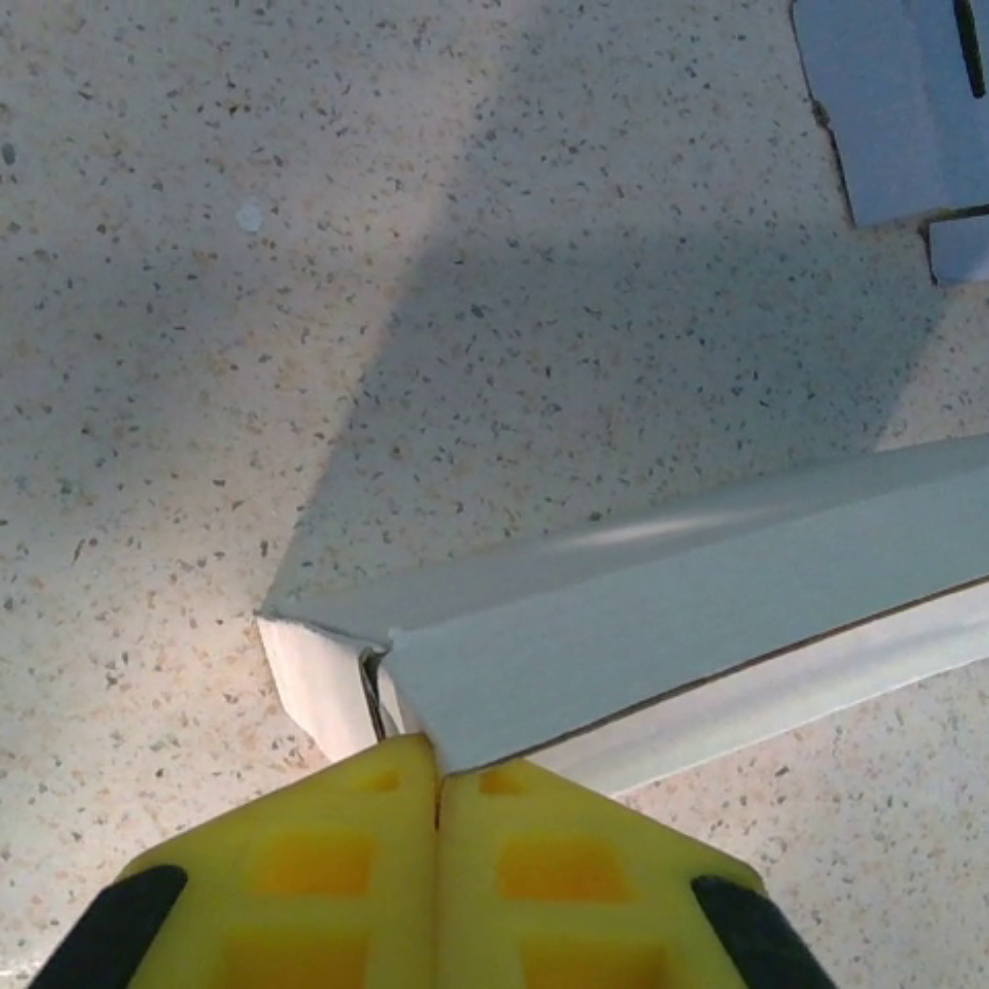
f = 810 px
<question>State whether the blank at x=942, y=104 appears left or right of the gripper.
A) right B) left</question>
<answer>A) right</answer>
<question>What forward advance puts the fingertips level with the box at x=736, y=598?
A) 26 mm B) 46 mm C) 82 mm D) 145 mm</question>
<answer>A) 26 mm</answer>
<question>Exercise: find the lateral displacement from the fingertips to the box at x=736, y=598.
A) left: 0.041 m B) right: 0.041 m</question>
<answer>B) right: 0.041 m</answer>
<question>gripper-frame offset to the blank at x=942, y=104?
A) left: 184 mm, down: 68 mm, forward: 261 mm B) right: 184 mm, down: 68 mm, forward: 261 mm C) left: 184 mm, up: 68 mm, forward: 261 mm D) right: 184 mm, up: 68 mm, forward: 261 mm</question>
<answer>D) right: 184 mm, up: 68 mm, forward: 261 mm</answer>
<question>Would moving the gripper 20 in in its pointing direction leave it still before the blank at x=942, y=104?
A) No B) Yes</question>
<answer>A) No</answer>
